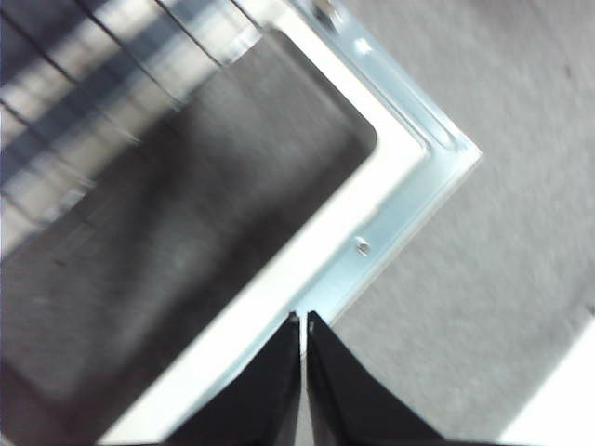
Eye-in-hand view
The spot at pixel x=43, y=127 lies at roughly 209 mm from the camera.
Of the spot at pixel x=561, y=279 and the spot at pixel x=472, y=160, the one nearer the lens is the spot at pixel x=472, y=160.
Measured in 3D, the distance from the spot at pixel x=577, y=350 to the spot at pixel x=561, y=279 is 48 mm.
